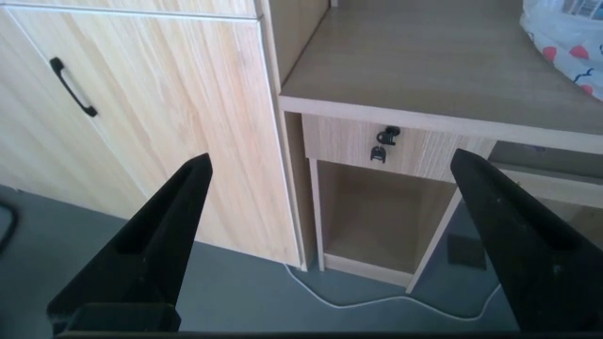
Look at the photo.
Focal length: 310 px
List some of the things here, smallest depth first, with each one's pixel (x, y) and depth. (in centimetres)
1. white plastic bag: [568, 33]; 43.6 cm
2. wooden cabinet: [385, 92]; 46.0 cm
3. wooden cabinet: [157, 92]; 52.6 cm
4. wooden cabinet: [49, 148]; 79.1 cm

